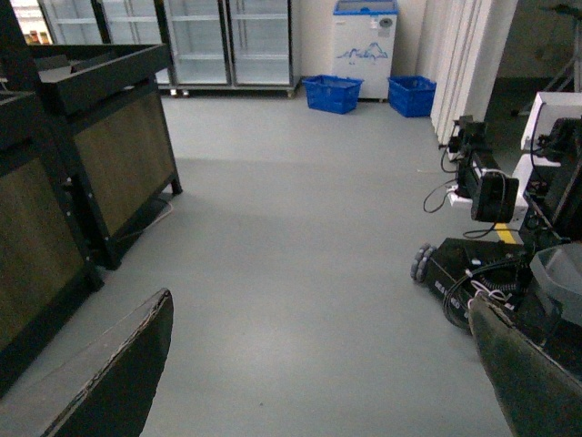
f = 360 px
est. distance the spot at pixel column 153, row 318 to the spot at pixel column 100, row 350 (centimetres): 1.4
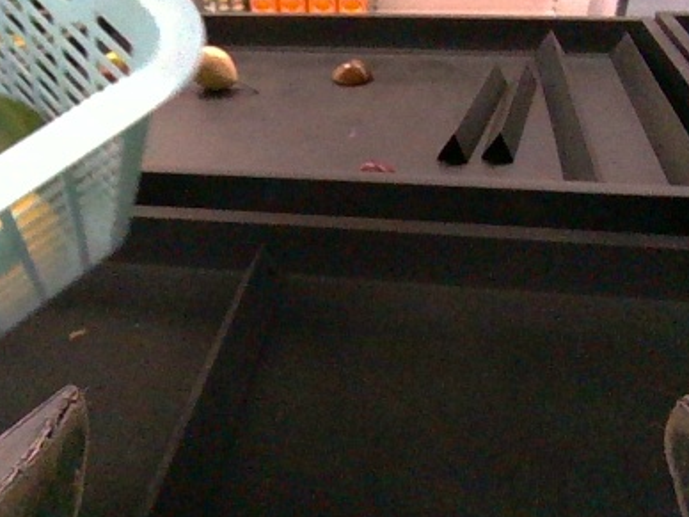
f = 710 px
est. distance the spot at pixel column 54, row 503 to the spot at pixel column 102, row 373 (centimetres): 64.9
